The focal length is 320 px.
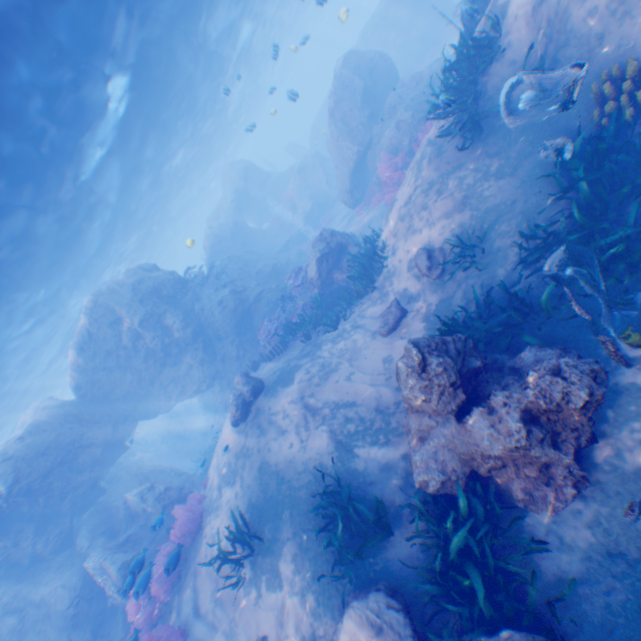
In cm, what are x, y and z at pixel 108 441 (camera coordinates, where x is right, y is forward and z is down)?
(-971, 1469, 553)

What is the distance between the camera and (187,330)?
1652cm

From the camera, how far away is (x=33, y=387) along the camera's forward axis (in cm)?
2528

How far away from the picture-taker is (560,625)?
4020mm

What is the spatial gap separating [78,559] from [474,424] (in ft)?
49.7

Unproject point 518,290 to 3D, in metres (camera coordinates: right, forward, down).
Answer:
(3.99, 6.47, -0.60)

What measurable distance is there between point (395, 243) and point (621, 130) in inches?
236

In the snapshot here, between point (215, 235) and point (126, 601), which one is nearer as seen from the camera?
point (126, 601)

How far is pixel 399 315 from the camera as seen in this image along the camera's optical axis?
980 cm

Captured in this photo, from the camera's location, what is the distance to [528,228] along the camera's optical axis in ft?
24.0

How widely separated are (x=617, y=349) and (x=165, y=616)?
12787 mm

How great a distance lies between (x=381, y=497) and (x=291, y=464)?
2765 mm

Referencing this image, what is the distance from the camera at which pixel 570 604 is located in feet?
13.3

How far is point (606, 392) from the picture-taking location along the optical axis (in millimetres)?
4891

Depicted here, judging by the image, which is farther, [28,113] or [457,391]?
[28,113]

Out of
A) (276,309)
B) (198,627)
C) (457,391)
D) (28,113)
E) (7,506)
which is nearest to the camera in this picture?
(457,391)

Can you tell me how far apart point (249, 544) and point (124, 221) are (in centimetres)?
2321

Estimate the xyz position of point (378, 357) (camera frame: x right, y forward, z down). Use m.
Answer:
(1.72, 9.58, 1.09)

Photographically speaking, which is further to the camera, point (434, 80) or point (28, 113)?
point (434, 80)

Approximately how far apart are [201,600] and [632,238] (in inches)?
490

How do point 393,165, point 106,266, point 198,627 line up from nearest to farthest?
point 198,627 < point 393,165 < point 106,266

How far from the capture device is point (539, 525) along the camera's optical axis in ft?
15.5

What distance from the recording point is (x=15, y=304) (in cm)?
1565
